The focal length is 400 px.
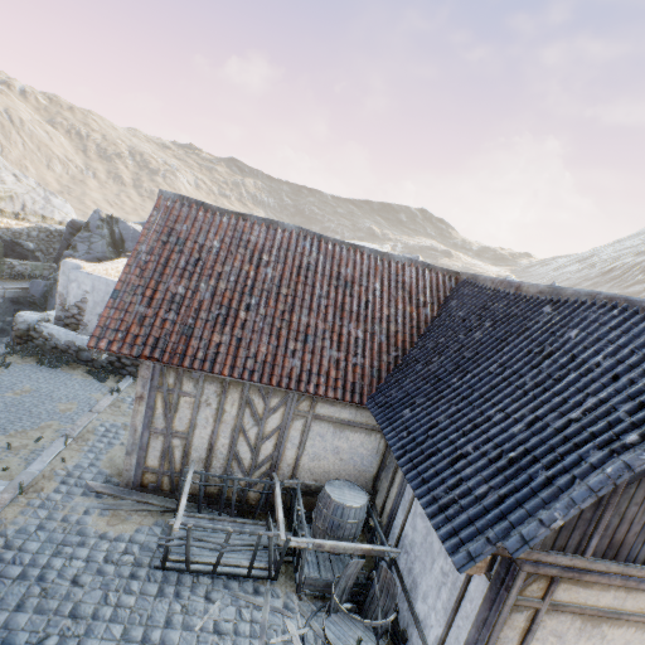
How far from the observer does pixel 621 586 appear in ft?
14.8

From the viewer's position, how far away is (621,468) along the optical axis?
3.79m

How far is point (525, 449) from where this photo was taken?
466 cm

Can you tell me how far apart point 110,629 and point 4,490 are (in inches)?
143

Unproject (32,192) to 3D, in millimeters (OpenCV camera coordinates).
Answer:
(-21750, -9666, 30430)

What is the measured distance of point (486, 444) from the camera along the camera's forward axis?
5.16 m

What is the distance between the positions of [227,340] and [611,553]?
21.9 feet

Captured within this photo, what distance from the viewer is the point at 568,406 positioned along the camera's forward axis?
15.8ft

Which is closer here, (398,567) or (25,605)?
(25,605)

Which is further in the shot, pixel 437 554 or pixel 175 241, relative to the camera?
pixel 175 241

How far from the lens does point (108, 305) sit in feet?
25.2

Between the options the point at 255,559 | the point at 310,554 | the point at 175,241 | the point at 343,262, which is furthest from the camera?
the point at 343,262

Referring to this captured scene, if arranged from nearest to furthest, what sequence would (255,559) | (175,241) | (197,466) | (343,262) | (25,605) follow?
(25,605) < (255,559) < (197,466) < (175,241) < (343,262)

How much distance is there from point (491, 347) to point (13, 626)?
26.5ft

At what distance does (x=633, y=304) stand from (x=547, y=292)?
1.75 m

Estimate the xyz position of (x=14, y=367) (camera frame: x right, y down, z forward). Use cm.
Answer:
(-937, 138, 1200)

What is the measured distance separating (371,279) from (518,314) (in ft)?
11.9

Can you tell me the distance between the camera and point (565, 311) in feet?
21.6

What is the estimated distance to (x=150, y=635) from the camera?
17.4 feet

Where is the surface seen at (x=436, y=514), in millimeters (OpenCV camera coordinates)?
(1338, 2269, 4632)

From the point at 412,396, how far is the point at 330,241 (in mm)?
4763

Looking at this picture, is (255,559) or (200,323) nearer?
(255,559)

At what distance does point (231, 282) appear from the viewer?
8.77 metres
